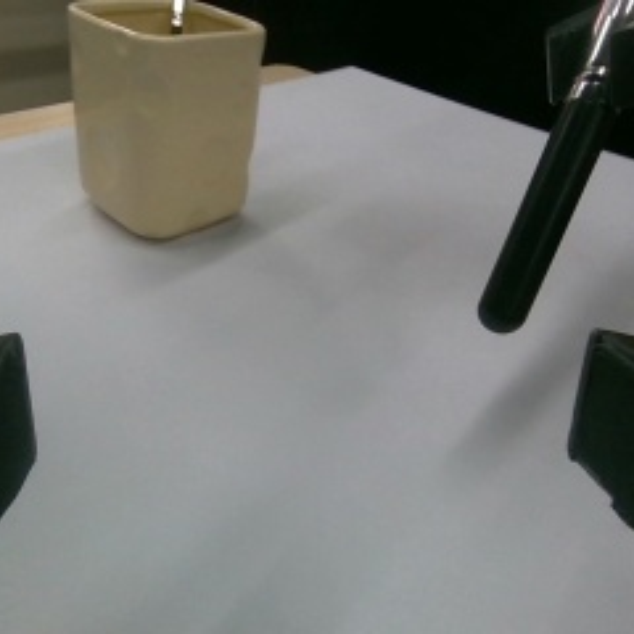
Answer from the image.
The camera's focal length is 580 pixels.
> Tell me if the black handle seen at (587, 117) is wider than 3 cm. Write 1 for yes and 0 for no.
0
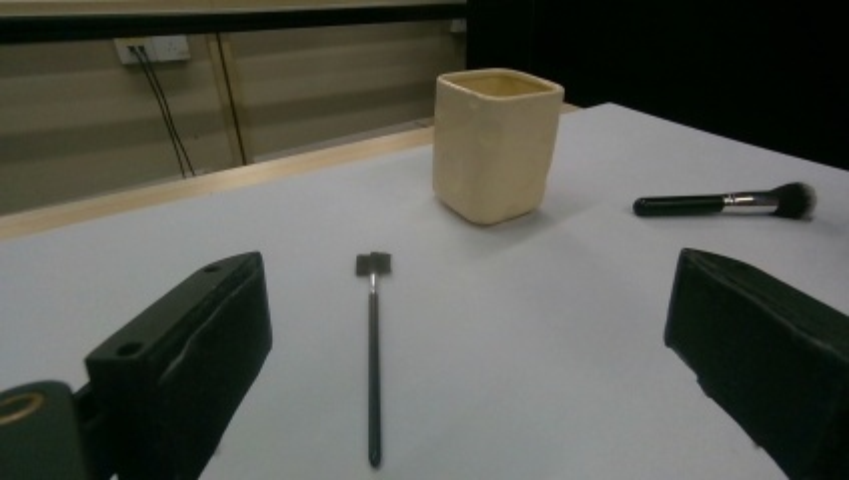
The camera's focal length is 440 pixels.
> Tell me if the cup is wider than 5 cm. Write 1 for yes and 0 for no.
1
